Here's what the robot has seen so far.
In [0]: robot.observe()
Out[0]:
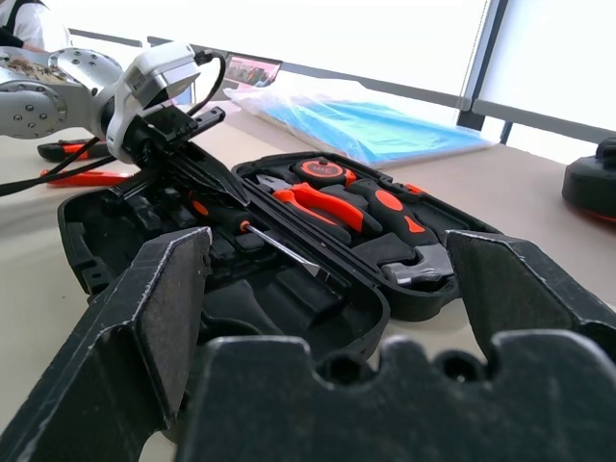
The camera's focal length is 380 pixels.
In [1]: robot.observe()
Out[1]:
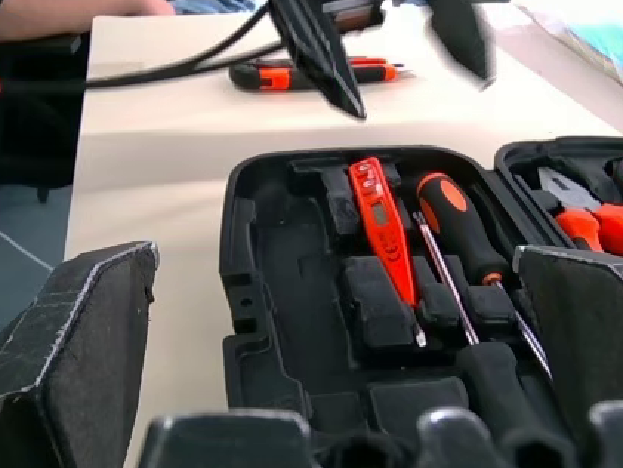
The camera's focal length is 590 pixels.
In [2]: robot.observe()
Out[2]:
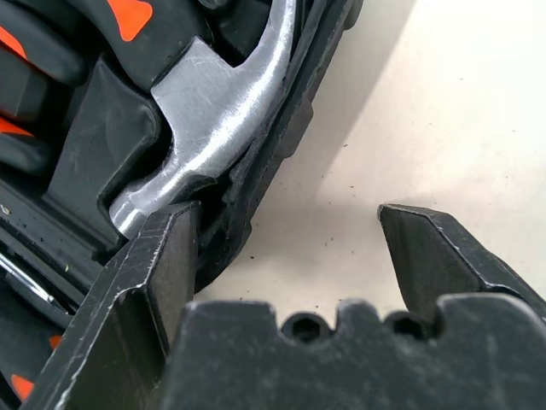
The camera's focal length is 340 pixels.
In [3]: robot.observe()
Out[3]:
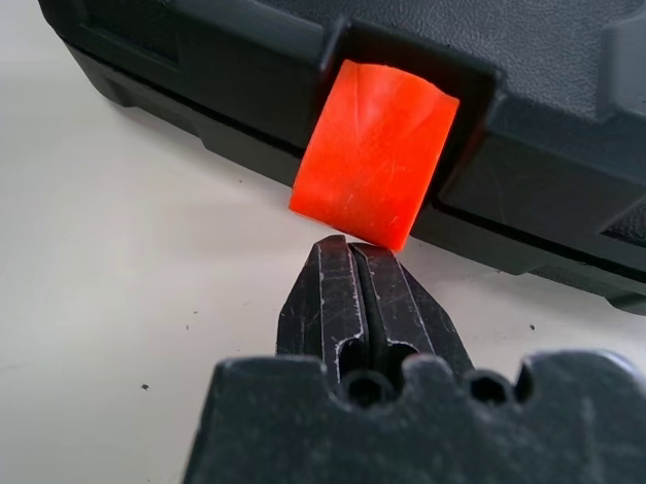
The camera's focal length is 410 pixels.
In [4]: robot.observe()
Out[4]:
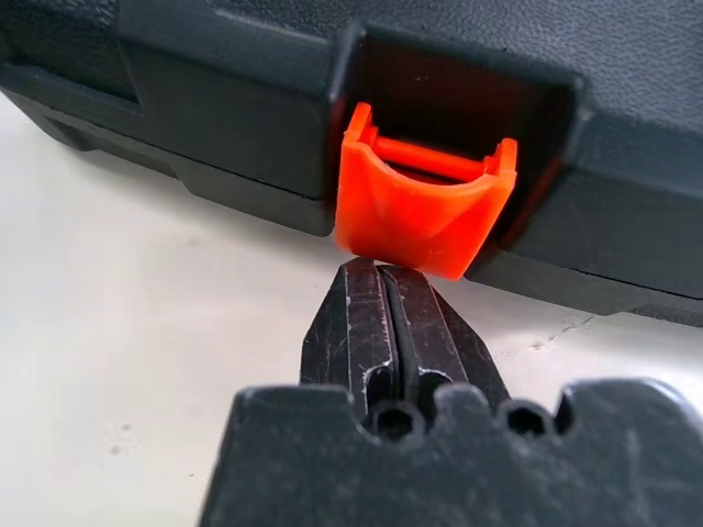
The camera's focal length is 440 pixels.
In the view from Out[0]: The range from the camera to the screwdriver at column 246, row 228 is 28 cm.
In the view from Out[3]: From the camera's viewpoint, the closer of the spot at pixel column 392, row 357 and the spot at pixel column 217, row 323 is the spot at pixel column 392, row 357.
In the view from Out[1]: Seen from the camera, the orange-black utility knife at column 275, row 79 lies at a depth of 45 cm.
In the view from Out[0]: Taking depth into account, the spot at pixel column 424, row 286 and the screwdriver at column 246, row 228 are 13 cm apart.
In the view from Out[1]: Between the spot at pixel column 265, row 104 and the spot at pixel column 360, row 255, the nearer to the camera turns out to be the spot at pixel column 360, row 255.
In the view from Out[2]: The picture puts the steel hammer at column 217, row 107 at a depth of 9 cm.
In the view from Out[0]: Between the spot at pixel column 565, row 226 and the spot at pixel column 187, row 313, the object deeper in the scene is the spot at pixel column 565, row 226.
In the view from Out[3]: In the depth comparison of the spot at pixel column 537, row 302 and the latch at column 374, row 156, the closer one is the latch at column 374, row 156.
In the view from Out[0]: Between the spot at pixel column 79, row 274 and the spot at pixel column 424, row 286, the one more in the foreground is the spot at pixel column 79, row 274.
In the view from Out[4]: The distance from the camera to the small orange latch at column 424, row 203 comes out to 7 cm.
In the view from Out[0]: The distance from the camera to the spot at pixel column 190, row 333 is 8 cm.
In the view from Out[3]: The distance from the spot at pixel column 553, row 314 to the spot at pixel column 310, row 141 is 10 cm.
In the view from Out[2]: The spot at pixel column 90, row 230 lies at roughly 11 cm from the camera.
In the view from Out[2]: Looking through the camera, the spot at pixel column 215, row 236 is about 11 cm away.
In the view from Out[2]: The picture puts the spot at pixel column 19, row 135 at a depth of 11 cm.
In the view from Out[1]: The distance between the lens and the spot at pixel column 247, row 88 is 45 cm.
